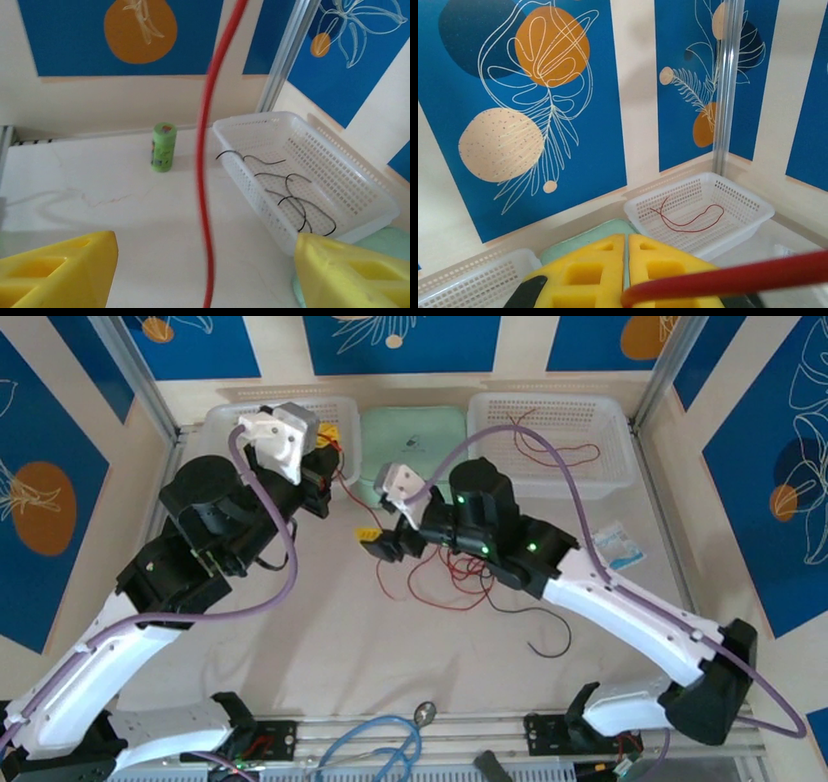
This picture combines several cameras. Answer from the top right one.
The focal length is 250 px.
what is distance of the surface at <460, 122> to the camera
No need to be exact. 50 centimeters
Is distance camera to the surface at <447, 181> smaller than 20 centimeters? True or false? false
Judging from the image, how far is the white basket at <751, 202> from the surface at <546, 183>? No need to be exact. 58 centimeters
what is distance of the white basket at <751, 202> to the camera
No need to be exact. 72 centimeters
I want to know how far the surface at <546, 183> is from the camera. No need to be exact. 64 centimeters
Of the surface at <449, 165> and the surface at <710, 25>, which one is farther from the camera? the surface at <710, 25>
Which one is less deep in the scene, the surface at <792, 34> or the surface at <476, 32>? the surface at <476, 32>
